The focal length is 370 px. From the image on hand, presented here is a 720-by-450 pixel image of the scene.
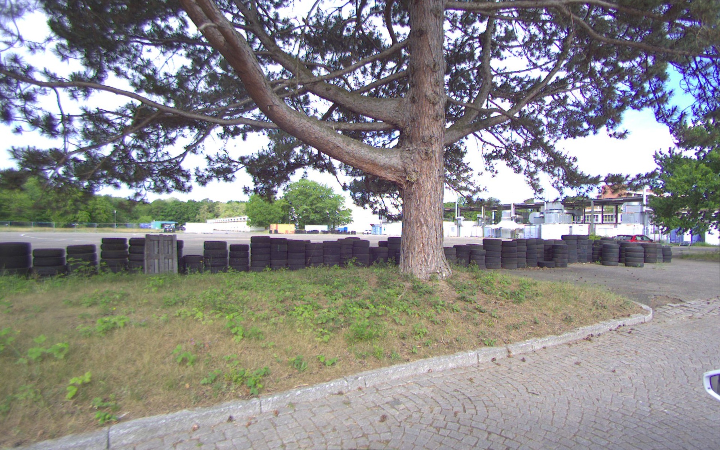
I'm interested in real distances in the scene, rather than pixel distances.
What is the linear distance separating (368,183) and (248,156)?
459 cm

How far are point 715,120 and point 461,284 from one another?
23.4 feet

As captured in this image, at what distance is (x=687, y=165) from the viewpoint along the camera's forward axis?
2079cm

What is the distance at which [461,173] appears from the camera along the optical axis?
10.8 meters

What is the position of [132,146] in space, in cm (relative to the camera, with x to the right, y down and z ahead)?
(-511, -174, 819)

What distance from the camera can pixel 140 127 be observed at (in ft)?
24.2

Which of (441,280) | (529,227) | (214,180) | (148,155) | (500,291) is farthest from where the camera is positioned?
(529,227)

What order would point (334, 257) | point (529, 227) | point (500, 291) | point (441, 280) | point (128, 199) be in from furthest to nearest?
1. point (529, 227)
2. point (334, 257)
3. point (128, 199)
4. point (441, 280)
5. point (500, 291)

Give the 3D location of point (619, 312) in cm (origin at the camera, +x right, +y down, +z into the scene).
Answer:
(446, 141, 641)

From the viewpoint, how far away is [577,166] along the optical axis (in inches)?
452

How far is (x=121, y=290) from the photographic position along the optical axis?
6268 mm

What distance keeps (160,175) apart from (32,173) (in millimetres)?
3079

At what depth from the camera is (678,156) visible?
2544 centimetres

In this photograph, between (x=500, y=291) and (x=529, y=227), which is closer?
(x=500, y=291)

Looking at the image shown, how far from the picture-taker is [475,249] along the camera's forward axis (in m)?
14.1

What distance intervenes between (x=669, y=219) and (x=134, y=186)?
27619mm

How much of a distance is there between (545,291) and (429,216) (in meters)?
2.65

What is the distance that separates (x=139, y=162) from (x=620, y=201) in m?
67.4

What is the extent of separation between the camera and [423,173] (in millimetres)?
7545

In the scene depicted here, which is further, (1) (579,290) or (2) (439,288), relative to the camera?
(1) (579,290)

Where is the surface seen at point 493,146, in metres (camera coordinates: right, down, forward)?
(5.13, -3.06, 14.48)

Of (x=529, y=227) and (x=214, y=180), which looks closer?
(x=214, y=180)

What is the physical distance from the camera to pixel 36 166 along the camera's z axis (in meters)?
7.24
